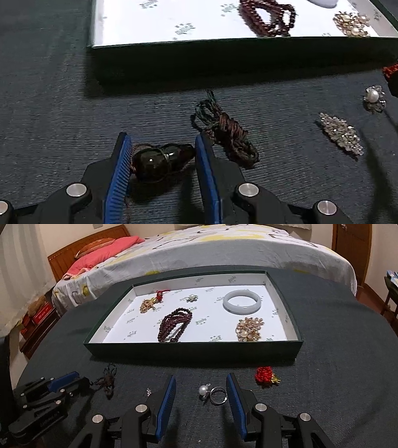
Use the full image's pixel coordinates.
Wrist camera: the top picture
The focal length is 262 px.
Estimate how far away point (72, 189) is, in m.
0.08
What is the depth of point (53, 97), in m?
0.17
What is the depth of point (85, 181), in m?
0.09
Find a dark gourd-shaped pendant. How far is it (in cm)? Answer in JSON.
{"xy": [161, 161], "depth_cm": 11.7}
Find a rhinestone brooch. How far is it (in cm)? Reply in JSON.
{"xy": [341, 134], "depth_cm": 14.8}
